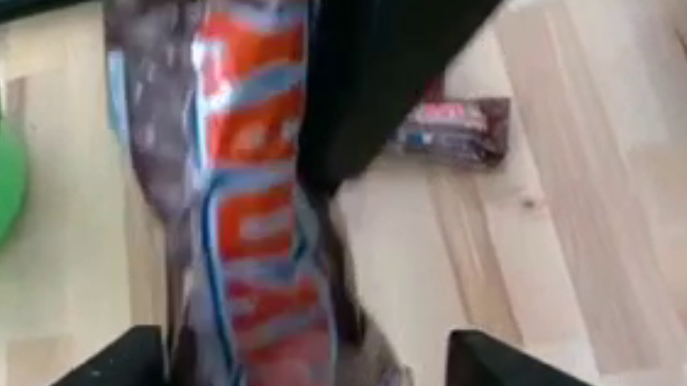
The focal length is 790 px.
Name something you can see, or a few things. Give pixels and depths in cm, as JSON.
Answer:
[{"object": "brown candy bar", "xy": [255, 218], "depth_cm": 8.5}]

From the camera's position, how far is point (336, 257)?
0.095 m

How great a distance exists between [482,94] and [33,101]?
28.1 centimetres

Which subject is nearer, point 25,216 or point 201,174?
point 201,174

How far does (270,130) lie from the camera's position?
0.275 ft

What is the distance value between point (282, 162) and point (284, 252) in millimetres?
10

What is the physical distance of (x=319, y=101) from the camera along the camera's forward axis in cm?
9.0

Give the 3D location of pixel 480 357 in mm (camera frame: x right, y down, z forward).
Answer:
(16, 20, 97)

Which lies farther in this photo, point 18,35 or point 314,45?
point 18,35

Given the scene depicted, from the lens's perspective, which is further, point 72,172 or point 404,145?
point 72,172

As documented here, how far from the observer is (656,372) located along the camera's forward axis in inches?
15.60

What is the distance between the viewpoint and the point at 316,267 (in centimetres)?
9.1

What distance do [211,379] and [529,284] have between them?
34.7 cm

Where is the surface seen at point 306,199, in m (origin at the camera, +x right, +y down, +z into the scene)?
(-0.004, 0.001, 0.090)

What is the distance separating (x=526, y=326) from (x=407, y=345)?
6.0cm

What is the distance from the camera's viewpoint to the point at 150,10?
3.39 inches

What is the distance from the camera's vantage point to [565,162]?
0.446 meters

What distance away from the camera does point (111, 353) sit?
0.308 feet
